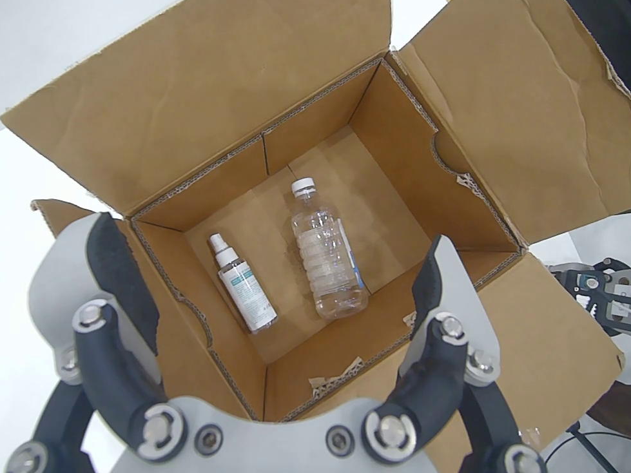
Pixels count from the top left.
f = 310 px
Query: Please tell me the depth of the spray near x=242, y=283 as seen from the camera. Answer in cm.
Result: 39.0 cm
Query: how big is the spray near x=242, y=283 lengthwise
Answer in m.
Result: 0.139 m
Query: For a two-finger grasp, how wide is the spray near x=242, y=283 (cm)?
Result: 3.9 cm
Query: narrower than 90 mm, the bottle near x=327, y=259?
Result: yes
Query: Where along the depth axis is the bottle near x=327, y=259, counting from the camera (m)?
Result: 0.387 m
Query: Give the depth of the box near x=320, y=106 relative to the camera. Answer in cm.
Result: 31.6 cm
